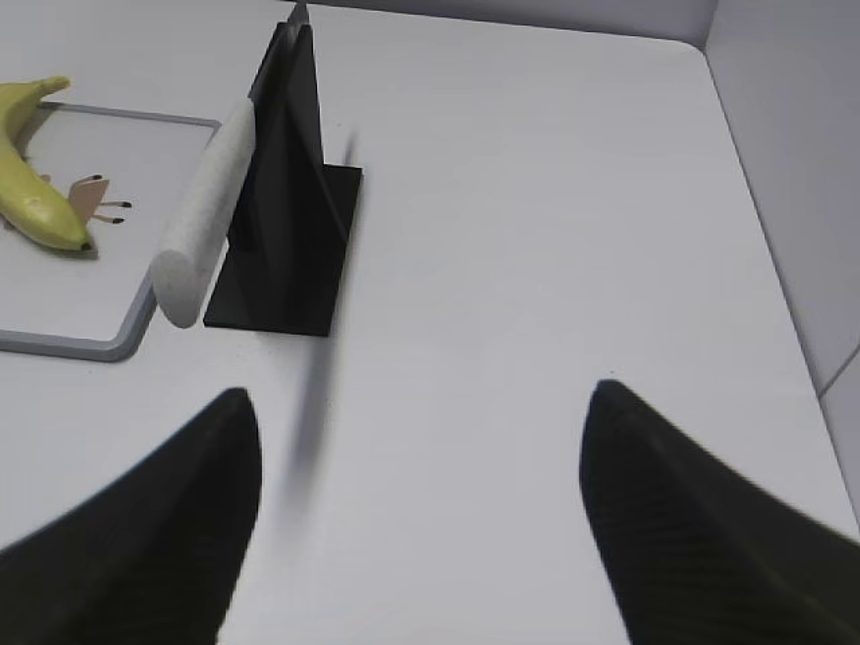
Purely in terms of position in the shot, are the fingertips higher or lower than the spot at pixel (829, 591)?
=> higher
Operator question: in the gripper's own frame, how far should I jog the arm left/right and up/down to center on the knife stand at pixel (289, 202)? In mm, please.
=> 77 millimetres to the left and 38 millimetres down
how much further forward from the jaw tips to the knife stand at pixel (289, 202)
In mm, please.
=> ~287 millimetres
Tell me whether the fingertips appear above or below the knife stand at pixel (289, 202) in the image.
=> below
